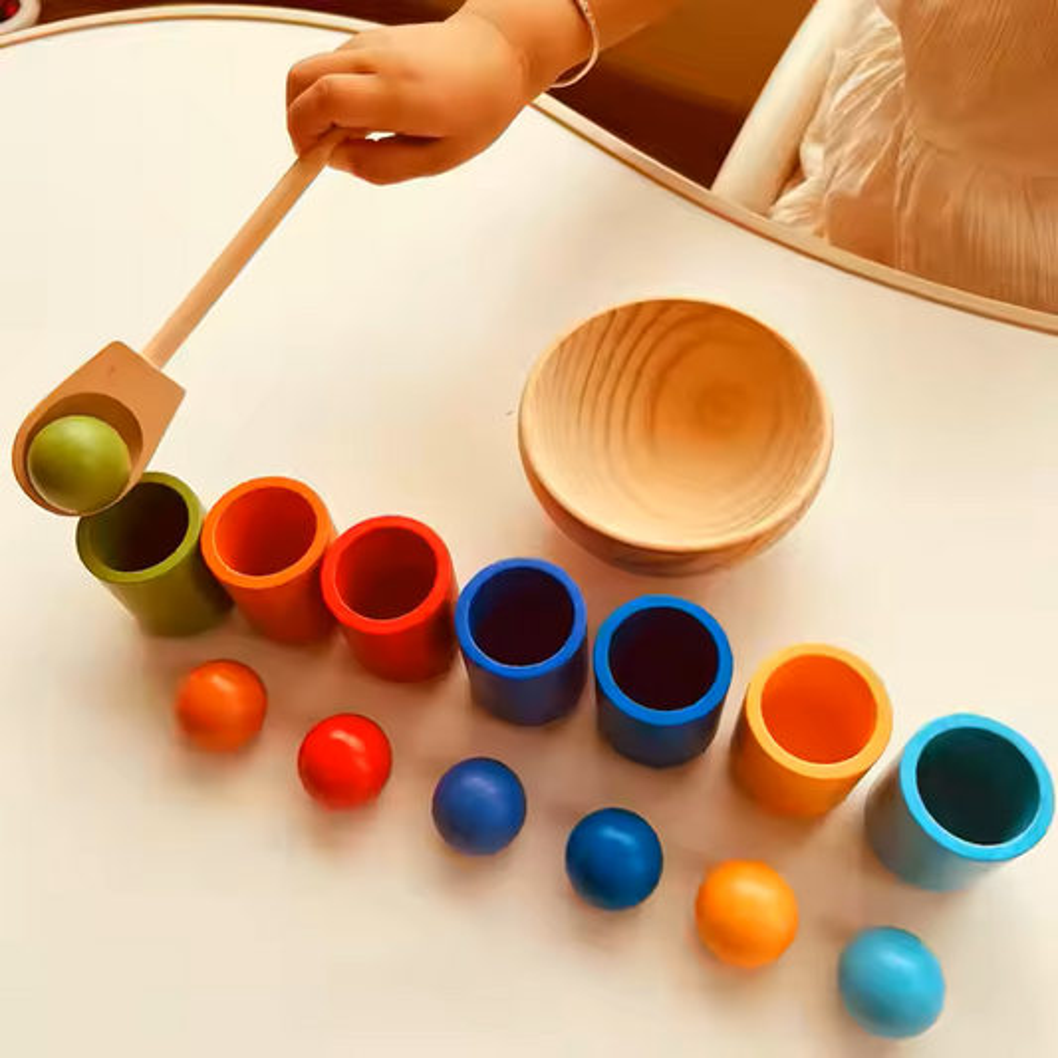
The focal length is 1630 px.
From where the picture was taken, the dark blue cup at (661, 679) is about 51 cm away.
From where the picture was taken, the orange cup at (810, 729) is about 50 cm away.
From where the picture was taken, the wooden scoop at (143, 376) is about 48 cm away.
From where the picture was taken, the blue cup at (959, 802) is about 48 cm away.
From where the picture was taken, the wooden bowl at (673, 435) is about 55 cm away.
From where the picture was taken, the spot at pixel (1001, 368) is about 56 cm away.
